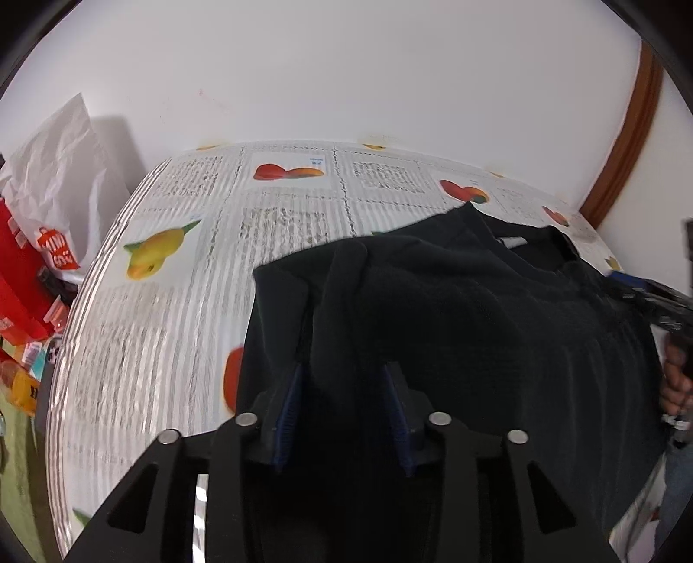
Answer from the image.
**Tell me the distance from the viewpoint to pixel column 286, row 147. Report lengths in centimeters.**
approx. 32.2 cm

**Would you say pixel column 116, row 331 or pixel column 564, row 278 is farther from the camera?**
pixel column 564, row 278

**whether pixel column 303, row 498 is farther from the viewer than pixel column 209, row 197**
no

